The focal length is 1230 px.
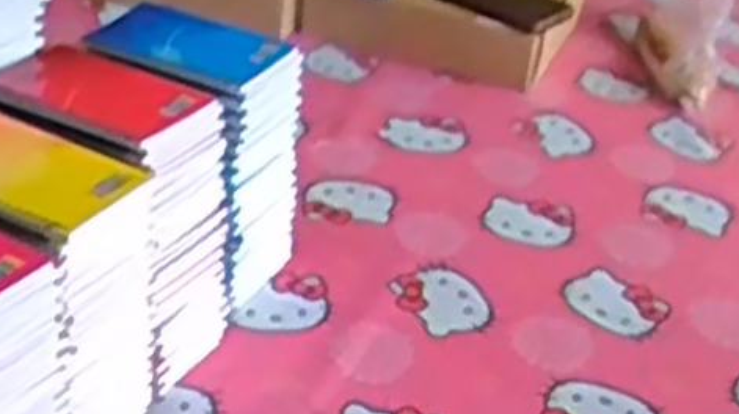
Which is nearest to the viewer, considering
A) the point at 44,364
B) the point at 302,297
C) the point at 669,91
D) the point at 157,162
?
the point at 44,364

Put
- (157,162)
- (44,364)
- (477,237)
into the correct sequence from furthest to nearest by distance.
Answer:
(477,237), (157,162), (44,364)

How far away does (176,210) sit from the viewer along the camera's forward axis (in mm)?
779

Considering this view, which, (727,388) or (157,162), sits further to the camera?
(727,388)

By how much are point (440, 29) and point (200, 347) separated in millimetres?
578

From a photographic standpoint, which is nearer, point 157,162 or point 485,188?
point 157,162

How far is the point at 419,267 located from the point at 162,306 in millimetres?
283

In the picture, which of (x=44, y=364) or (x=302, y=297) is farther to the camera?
(x=302, y=297)

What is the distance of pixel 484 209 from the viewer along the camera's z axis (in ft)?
3.648

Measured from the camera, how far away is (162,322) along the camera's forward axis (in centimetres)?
80.6

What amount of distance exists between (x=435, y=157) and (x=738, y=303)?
0.316 m

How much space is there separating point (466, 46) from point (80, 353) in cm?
72.1

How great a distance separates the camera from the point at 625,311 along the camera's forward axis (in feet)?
3.275

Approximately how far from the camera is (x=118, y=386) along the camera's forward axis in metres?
0.776

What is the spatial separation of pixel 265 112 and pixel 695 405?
375mm

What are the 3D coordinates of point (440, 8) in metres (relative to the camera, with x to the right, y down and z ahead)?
(0.077, -0.215, 1.330)

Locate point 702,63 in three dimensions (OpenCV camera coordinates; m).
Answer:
(0.372, -0.160, 1.375)

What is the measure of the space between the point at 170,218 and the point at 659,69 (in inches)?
30.20

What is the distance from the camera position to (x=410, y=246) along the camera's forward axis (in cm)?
104.3

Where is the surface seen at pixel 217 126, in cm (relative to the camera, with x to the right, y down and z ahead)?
(-10.1, -5.4, 81.4)

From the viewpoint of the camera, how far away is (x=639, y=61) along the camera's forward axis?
4.768ft

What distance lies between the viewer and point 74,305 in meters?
0.689

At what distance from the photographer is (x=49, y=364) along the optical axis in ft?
2.192
